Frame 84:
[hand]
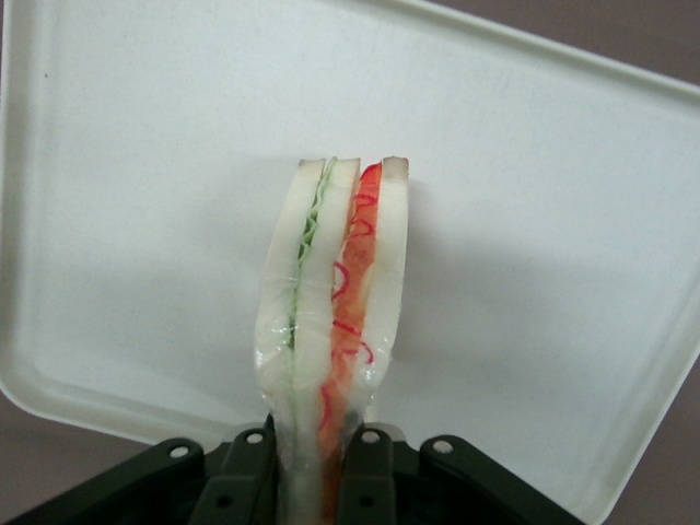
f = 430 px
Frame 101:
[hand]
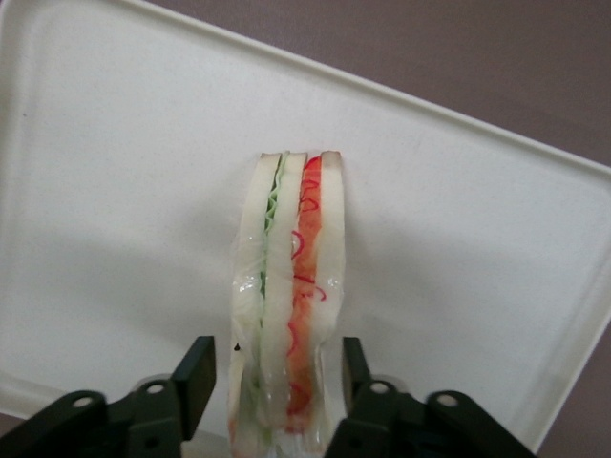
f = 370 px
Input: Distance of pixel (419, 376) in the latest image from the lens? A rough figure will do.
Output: Roughly 243 millimeters from the viewpoint.
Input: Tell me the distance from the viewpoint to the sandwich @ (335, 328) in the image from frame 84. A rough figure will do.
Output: The camera is 130 millimeters from the sandwich @ (335, 328) in the image from frame 84.
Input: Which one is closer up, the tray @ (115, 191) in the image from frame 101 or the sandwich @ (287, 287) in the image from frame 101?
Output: Closer: the sandwich
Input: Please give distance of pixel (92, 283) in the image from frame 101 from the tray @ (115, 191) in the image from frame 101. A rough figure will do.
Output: They're about 63 millimeters apart.
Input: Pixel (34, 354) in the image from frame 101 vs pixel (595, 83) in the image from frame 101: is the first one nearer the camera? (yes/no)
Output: no
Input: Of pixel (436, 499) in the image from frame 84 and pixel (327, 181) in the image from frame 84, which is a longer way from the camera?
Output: It would be pixel (327, 181) in the image from frame 84.
